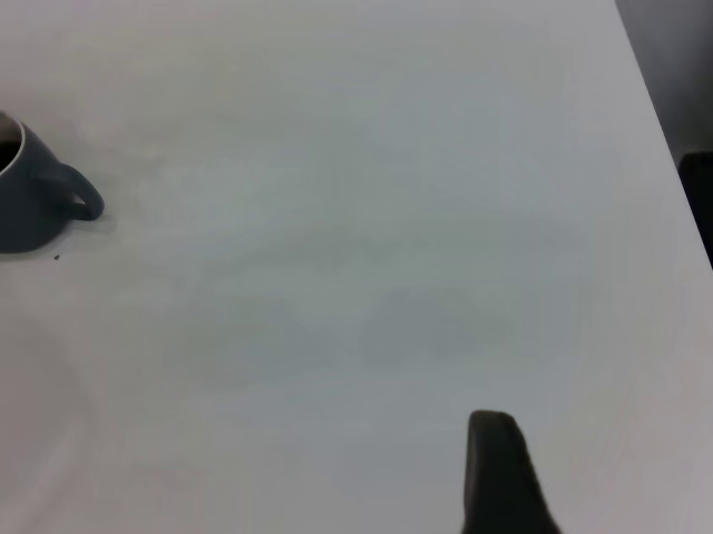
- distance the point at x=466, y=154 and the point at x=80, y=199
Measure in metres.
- Roughly 0.332m.
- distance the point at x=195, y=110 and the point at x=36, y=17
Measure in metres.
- Roughly 0.219m.
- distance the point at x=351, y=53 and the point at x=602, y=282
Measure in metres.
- Roughly 0.323m.
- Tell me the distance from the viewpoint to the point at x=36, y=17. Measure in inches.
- Close to 27.5in.
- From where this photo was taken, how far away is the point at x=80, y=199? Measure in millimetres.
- 572mm.
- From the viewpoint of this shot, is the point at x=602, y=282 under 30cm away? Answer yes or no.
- No.
